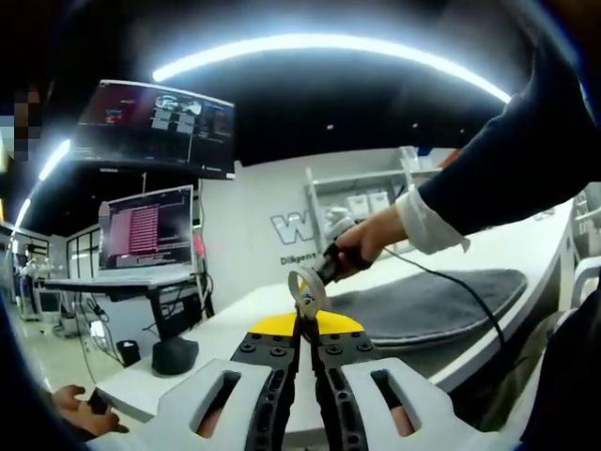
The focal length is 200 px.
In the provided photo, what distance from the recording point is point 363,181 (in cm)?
284.1

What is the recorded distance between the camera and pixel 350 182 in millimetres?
2784

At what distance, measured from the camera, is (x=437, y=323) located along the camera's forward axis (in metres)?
0.171

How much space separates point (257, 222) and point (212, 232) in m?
0.704

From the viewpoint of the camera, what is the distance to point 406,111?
251.0 cm

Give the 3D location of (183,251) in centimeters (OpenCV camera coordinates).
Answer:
(-29.7, 6.4, 42.6)

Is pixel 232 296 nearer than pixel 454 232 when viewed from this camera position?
No

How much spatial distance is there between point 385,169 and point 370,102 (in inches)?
54.93

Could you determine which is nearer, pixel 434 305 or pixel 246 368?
pixel 246 368

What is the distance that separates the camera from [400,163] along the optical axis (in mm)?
2896

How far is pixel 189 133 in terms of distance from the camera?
51.6 centimetres

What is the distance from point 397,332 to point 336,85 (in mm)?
2597

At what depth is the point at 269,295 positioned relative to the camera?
79.1 centimetres

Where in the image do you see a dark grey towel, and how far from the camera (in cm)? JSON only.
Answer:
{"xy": [427, 305], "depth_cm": 23.2}

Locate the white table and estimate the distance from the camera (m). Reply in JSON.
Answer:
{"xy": [235, 334], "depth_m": 0.323}

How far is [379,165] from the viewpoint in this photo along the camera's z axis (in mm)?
3402

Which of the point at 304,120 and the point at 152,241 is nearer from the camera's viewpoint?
the point at 152,241

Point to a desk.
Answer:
[123,282]

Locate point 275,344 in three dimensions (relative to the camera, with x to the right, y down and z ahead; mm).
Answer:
(-13, 53, 77)

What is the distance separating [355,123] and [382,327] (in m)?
3.108
